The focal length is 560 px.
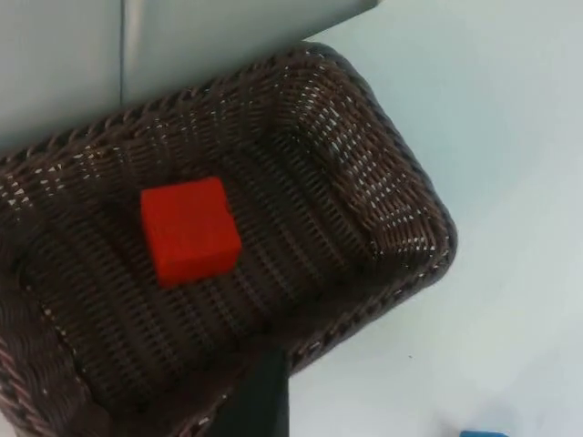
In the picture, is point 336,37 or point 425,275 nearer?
point 425,275

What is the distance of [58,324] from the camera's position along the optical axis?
0.35m

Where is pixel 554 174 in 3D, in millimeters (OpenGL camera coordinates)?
(239, 51, -521)

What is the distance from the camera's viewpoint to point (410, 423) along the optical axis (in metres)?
0.41

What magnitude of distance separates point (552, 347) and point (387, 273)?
175mm

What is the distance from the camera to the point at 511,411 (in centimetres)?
43.5

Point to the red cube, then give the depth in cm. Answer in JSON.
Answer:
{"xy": [189, 228], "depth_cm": 33.0}

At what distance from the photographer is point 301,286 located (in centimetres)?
40.2

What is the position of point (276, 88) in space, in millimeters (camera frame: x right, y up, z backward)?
(-14, 100, -398)

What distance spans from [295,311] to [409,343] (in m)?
0.10

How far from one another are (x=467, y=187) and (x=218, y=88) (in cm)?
24.2

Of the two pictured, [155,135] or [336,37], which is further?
[336,37]

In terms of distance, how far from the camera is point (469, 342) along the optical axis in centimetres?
44.3

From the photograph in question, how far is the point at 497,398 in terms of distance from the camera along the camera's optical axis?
1.428 feet

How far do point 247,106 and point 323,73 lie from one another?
6.0 centimetres

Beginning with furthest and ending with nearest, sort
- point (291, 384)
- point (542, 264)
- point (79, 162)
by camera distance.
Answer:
point (542, 264)
point (291, 384)
point (79, 162)

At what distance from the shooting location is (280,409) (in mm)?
103

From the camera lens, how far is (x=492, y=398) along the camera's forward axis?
43.4 centimetres
